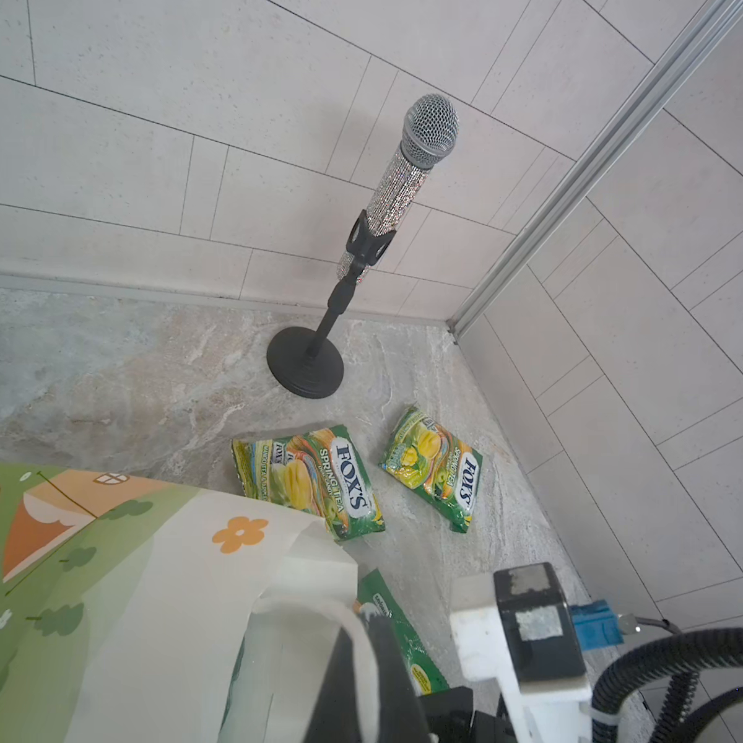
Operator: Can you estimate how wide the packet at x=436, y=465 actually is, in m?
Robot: 0.141 m
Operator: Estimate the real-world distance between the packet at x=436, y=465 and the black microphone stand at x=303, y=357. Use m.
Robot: 0.232 m
